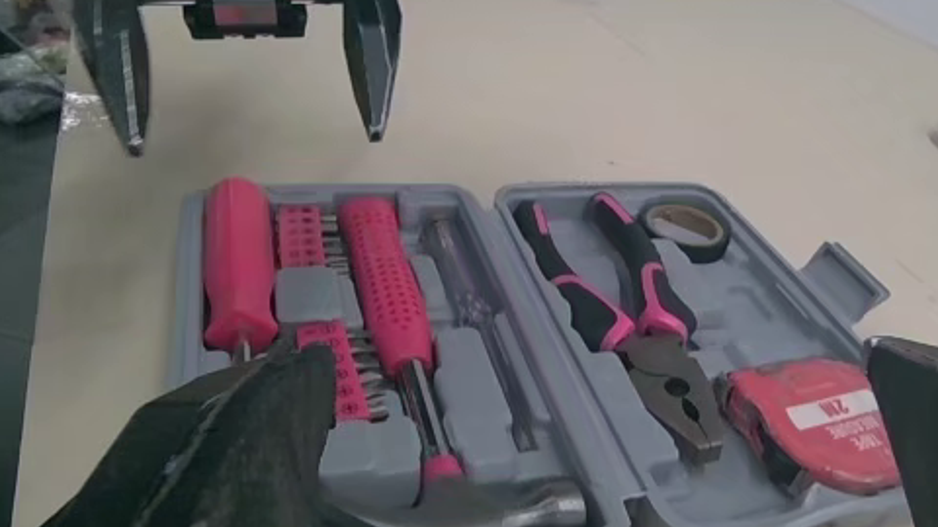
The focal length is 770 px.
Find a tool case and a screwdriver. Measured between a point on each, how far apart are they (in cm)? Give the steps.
Tool case: pixel (583, 428), depth ~ 24.1 cm
Screwdriver: pixel (241, 330), depth ~ 24.7 cm
Offset across the image ~ 11.5 cm
Depth offset = 24.7 - 24.1 = 0.6 cm
Straight-line distance = sqrt(offset across the image**2 + depth offset**2) = sqrt(11.5**2 + 0.6**2) = 11.5 cm
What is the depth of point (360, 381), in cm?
24.3
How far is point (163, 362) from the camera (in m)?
0.26
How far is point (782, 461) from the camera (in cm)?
24.7
